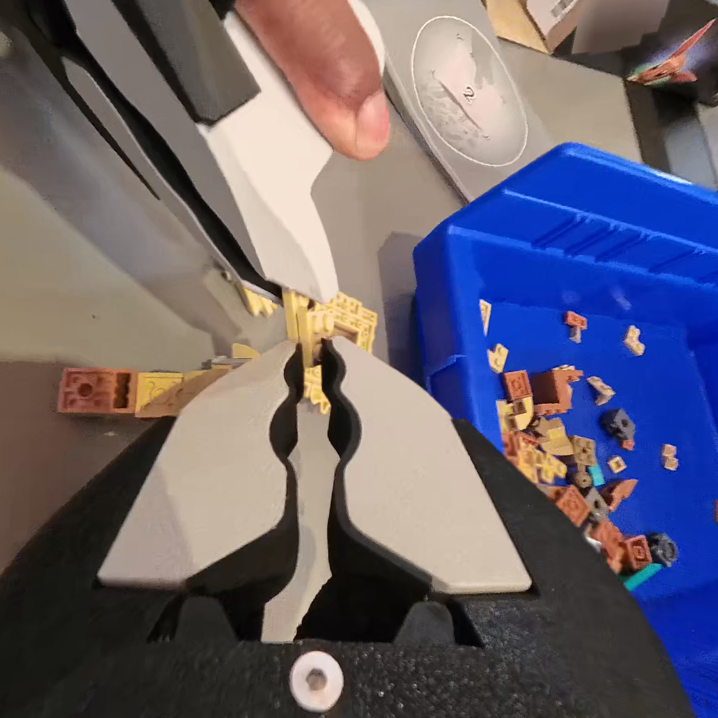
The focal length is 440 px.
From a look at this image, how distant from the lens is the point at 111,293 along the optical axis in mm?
174

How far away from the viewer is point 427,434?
9.3cm

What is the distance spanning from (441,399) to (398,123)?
0.189 meters

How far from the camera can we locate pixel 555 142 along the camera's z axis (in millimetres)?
369

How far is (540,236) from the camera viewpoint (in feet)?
0.733

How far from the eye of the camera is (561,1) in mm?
377

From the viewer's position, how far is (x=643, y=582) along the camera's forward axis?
27.8 centimetres

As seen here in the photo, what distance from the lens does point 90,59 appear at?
0.336 feet

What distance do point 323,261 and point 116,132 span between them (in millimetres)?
70

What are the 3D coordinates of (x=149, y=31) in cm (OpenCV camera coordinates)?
(-3.6, -5.5, 7.3)

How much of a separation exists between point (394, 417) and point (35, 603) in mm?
70

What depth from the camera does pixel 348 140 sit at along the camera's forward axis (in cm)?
10.5

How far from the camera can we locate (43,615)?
0.176 ft

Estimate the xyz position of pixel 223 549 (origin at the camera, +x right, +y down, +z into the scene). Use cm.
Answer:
(-2.1, 2.9, 6.5)

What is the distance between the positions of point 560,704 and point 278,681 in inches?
1.23

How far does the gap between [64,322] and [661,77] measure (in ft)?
1.837

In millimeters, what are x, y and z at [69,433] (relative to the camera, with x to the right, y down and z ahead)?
(-109, 28, 153)
